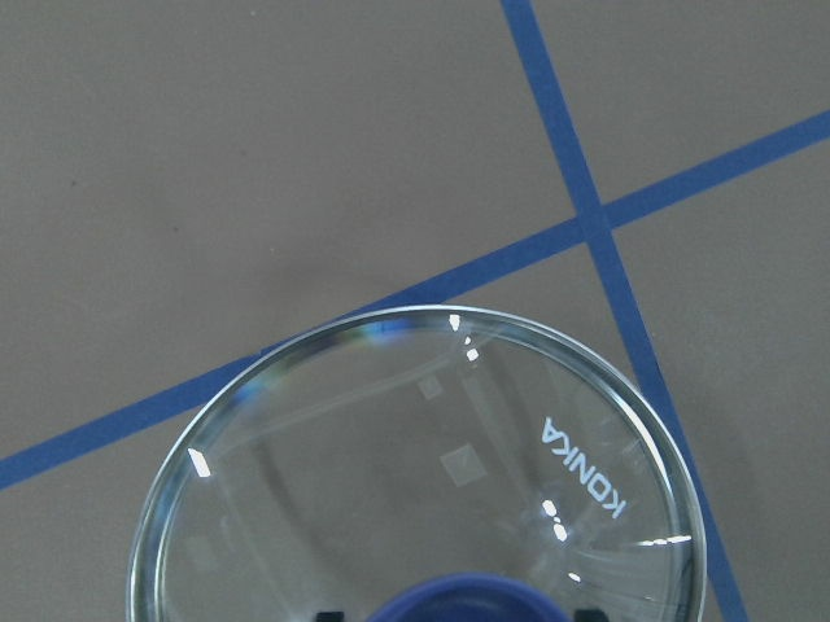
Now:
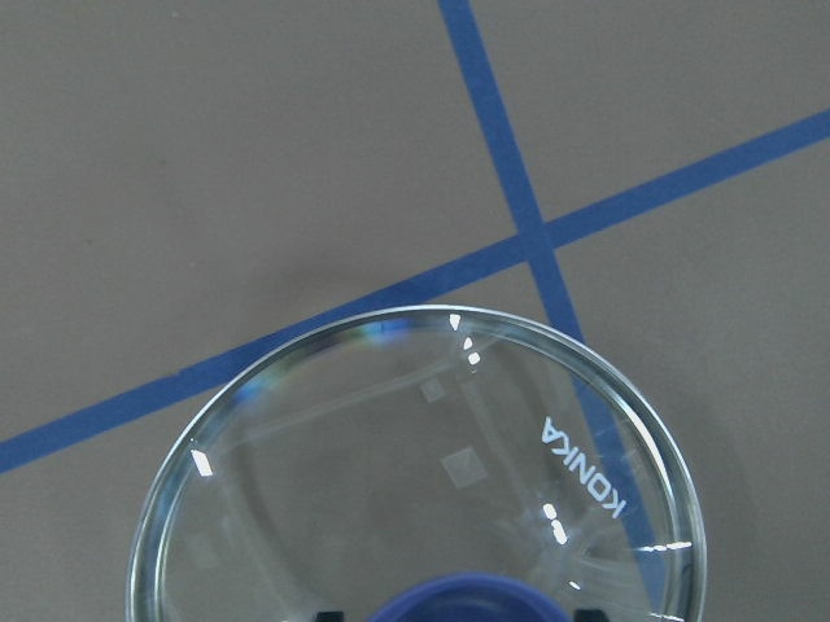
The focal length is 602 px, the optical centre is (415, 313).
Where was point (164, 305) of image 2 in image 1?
[243, 289]
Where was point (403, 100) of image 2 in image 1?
[467, 90]
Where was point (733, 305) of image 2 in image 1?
[784, 282]
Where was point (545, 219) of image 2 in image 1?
[603, 201]
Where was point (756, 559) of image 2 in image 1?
[810, 530]
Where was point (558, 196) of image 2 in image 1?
[615, 179]
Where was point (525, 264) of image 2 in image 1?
[584, 245]
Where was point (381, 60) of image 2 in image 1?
[446, 52]
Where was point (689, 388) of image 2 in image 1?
[743, 363]
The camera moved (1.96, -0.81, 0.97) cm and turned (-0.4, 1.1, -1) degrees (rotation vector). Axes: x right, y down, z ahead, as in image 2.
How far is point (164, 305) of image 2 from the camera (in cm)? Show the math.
Same point in image 1: (243, 289)
Lens distortion: small
With the camera's turn undone = (243, 289) rotated by (0.4, -1.1, 1) degrees = (231, 282)
Parallax in x = 231 − 164 = 67 px
Pixels from centre = 231 − 415 = -184 px
Depth = (focal length × move right − pixels from centre × move ahead) ÷ parallax = (602 × 1.96 − (-184) × 0.97) ÷ 67 = (1179.92 − (-178.48)) ÷ 67 = 1358.4 ÷ 67 = 20.3 cm
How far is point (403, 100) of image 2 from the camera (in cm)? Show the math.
Same point in image 1: (467, 90)
Lens distortion: small
With the camera's turn undone = (467, 90) rotated by (0.4, -1.1, 1) degrees = (459, 86)
Parallax in x = 459 − 403 = 56 px
Pixels from centre = 459 − 415 = 44 px
Depth = (focal length × move right − pixels from centre × move ahead) ÷ parallax = (602 × 1.96 − 44 × 0.97) ÷ 56 = (1179.92 − 42.68) ÷ 56 = 1137.24 ÷ 56 = 20.3 cm
